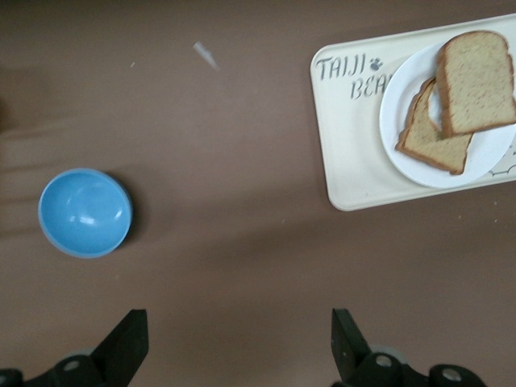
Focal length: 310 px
For alignment with the tray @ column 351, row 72, the direction of travel is right.
For alignment with the blue bowl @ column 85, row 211, the direction of travel is left.
Moving straight along its axis, the tool tip reaches the level of the tray after 35.4 cm.
In the pointing direction, the distance still to close between the jaws and the blue bowl is 33.8 cm.
